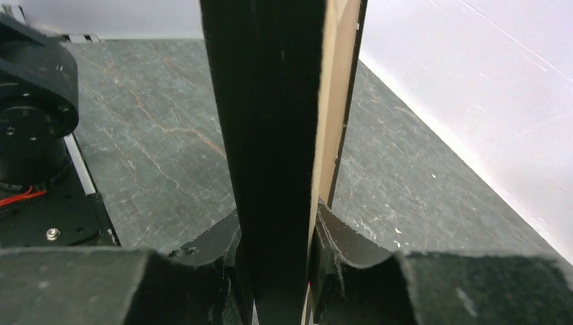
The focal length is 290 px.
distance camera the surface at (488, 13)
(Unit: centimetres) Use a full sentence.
In camera coordinates, the surface at (488, 13) has a depth of 61.2 centimetres.

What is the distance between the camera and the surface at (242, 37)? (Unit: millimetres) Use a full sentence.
The surface at (242, 37) lies at roughly 52 millimetres from the camera.

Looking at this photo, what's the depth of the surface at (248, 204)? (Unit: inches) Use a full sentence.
The estimated depth of the surface at (248, 204) from the camera is 3.1 inches.

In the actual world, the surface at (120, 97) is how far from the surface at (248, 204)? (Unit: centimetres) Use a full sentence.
Measured point to point, the surface at (120, 97) and the surface at (248, 204) are 41.6 centimetres apart.

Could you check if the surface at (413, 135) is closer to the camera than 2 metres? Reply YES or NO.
YES

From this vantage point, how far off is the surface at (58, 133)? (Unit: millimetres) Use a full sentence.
The z-distance from the camera to the surface at (58, 133) is 238 millimetres.

